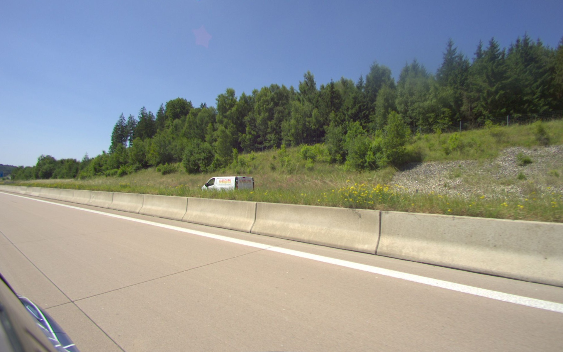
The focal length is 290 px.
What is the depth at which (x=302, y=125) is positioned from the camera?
56909mm

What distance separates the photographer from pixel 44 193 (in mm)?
25320

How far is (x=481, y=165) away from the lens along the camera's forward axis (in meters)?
28.5

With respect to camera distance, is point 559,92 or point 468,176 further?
point 559,92

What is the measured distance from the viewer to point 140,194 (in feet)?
43.2

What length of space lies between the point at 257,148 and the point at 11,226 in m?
57.2

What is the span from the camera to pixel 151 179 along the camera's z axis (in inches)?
2704

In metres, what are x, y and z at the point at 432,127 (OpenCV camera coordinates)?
(22.76, -6.81, 42.87)

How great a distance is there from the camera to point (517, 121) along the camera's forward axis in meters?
39.3

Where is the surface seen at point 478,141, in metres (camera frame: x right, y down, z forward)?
(22.18, -3.57, 32.28)

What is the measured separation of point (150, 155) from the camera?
3025 inches

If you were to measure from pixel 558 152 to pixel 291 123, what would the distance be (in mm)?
38533

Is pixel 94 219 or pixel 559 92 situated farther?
pixel 559 92

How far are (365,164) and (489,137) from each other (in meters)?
13.7

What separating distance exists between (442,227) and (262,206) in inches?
170

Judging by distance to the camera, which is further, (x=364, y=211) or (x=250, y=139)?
(x=250, y=139)

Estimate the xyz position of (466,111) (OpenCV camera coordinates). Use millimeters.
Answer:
(25871, -8488, 40079)

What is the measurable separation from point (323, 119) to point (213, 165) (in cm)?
2339

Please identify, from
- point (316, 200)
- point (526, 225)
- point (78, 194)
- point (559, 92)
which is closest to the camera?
point (526, 225)

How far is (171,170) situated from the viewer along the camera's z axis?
67.3 meters

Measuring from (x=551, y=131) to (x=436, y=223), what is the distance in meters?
34.3

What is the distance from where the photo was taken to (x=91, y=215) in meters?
12.3

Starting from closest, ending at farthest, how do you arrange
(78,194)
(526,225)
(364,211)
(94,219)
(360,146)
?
(526,225), (364,211), (94,219), (78,194), (360,146)
